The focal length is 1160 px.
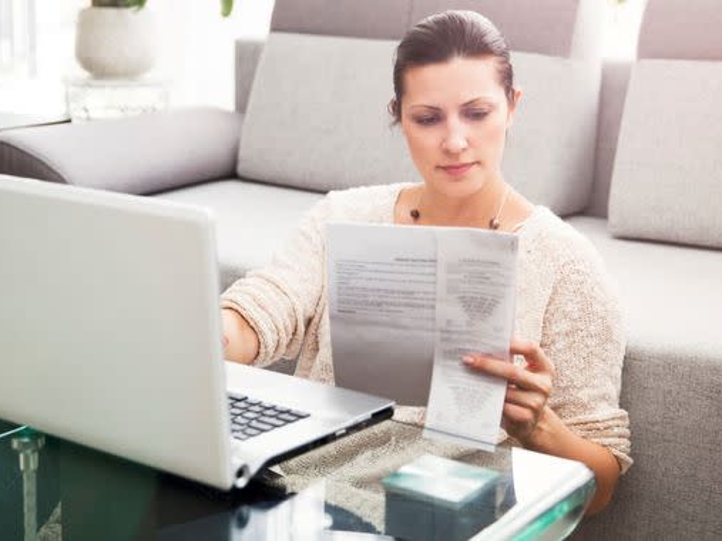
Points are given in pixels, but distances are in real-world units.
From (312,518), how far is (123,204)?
1.09 feet

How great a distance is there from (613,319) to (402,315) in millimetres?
319

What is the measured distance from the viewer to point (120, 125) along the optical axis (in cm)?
250

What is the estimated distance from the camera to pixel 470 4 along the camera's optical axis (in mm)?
2378

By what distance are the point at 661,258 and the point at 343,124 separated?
2.58 feet

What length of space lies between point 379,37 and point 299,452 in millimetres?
1681

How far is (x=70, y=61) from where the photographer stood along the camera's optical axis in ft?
12.2

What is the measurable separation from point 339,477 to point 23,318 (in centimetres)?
32

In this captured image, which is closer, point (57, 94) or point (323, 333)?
point (323, 333)

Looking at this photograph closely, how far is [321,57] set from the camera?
2.56 m

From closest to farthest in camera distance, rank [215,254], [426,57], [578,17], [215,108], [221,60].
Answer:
[215,254], [426,57], [578,17], [215,108], [221,60]

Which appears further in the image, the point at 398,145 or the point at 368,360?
the point at 398,145

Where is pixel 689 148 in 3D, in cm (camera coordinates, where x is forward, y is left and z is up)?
(205, -59, 22)

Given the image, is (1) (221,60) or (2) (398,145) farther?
(1) (221,60)

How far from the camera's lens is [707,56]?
2.13m

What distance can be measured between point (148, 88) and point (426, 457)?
2042 mm

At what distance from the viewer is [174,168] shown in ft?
8.20

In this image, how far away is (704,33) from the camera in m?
2.13

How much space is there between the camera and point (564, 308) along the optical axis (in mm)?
1343

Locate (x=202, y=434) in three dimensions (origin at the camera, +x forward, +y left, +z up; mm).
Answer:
(883, 120, -125)

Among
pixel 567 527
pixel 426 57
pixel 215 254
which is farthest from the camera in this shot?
pixel 426 57

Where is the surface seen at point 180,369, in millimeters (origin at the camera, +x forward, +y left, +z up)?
(877, 137, -75)

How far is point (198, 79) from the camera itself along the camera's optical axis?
11.3ft
